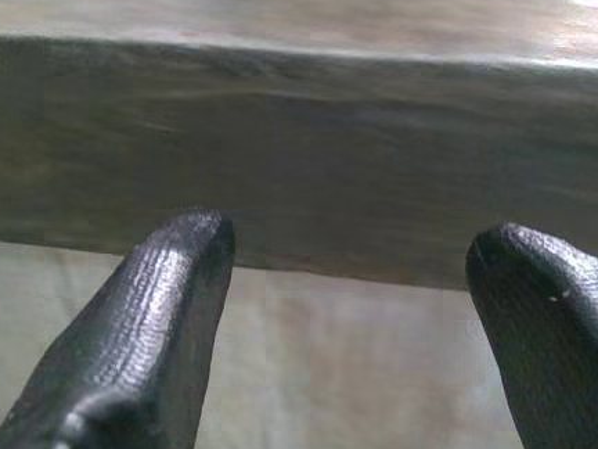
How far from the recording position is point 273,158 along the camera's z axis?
14.9 cm

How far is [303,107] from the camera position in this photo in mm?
136

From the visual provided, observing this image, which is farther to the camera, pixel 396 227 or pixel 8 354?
pixel 8 354

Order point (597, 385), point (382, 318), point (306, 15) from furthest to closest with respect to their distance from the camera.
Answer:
point (382, 318) → point (306, 15) → point (597, 385)

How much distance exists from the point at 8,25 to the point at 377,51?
0.094 meters

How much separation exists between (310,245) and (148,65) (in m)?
0.069

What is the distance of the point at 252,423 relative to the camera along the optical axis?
0.309 m

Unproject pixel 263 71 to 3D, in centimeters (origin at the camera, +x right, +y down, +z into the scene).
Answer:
(-0.8, -3.6, 13.1)

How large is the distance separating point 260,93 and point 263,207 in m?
0.037

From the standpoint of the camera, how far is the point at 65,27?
141 millimetres

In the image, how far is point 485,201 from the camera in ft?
0.479

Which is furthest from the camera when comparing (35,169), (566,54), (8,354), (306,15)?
(8,354)

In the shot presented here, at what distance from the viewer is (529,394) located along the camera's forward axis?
0.080 m

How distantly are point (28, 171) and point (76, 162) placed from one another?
18 millimetres

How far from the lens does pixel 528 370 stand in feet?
0.265

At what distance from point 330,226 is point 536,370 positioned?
90 mm

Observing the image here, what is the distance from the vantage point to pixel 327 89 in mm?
132

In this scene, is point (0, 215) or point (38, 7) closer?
point (38, 7)

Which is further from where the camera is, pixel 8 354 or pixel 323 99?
pixel 8 354

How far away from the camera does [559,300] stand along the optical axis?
73mm

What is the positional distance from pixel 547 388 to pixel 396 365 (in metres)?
0.175

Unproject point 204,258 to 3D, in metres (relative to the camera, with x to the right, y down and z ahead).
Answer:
(-0.014, 0.005, 0.082)

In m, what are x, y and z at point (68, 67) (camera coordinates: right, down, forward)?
(-0.058, -0.040, 0.140)
